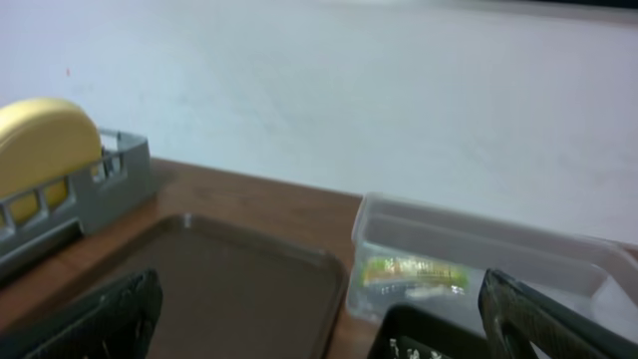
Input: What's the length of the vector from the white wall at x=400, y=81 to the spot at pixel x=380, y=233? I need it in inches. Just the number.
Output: 10.7
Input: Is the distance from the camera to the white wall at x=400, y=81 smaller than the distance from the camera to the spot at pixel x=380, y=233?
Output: no
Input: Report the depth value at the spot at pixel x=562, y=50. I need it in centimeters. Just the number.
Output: 49.3
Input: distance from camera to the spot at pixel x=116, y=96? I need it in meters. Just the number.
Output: 0.691
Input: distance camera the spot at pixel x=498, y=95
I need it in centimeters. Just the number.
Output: 53.2
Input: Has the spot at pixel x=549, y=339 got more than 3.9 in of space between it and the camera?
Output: no
